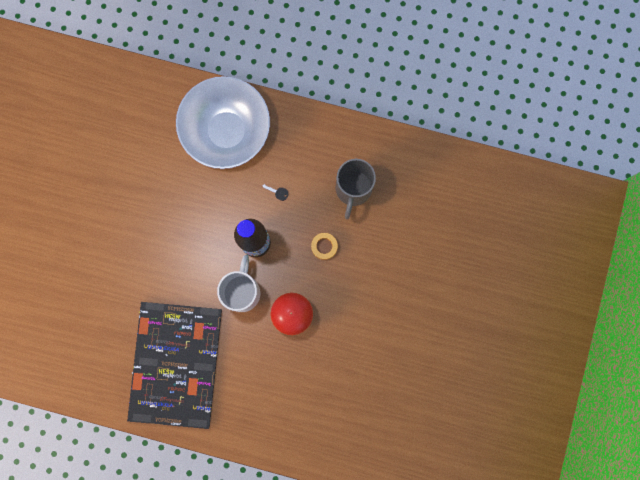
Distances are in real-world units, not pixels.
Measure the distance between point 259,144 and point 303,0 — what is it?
1109mm

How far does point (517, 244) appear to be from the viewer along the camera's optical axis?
171.1cm

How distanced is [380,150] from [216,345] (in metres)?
0.509

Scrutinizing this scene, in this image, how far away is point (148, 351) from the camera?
1.675 m

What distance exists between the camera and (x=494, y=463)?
1664 millimetres

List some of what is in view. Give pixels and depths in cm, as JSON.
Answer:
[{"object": "mug", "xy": [239, 289], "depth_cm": 169.7}]

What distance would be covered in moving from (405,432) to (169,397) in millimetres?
465

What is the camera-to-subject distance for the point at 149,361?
1672 mm

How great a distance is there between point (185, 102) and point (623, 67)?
5.067 feet

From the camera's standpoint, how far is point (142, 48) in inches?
103.65

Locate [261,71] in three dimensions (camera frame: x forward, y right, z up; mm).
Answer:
(2625, -180, 517)

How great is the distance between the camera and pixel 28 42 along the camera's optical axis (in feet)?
5.762

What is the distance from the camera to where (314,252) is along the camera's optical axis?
169.0 cm

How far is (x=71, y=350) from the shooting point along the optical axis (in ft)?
5.539

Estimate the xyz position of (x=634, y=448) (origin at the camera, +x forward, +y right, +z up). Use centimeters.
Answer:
(133.9, 49.3, -32.7)
